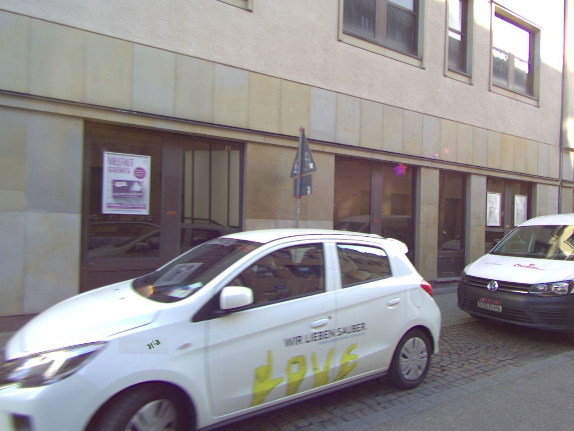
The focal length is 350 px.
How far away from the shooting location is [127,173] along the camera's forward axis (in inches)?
211

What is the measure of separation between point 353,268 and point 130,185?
357cm

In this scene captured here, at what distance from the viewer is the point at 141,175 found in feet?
17.9

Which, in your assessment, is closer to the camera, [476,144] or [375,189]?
[375,189]

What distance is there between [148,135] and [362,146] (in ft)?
13.4

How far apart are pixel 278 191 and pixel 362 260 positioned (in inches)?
94.2

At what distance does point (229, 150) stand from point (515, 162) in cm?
832

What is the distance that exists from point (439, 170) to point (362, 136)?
2545 mm

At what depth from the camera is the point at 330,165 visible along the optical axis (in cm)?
693

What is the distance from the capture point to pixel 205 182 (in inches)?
233

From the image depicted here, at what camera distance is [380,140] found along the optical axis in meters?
7.50

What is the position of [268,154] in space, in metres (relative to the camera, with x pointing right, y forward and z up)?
(-0.33, 6.28, 1.04)

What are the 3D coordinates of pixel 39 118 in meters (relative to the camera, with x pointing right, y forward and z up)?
(-3.25, 4.74, 1.22)

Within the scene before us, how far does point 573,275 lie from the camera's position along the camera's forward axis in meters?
4.54

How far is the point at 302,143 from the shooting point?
6.10 metres

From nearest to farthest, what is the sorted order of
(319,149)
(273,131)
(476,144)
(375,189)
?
(273,131) → (319,149) → (375,189) → (476,144)

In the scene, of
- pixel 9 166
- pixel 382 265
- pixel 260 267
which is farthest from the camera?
pixel 9 166

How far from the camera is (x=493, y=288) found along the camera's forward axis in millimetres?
4914

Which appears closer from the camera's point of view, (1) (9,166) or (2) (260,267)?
(2) (260,267)

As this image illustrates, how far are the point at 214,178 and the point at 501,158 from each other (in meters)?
7.93

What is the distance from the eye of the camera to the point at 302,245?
10.1 feet

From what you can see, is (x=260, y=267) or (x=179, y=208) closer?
(x=260, y=267)

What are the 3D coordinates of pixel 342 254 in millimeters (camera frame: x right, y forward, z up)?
(722, 4557, -486)
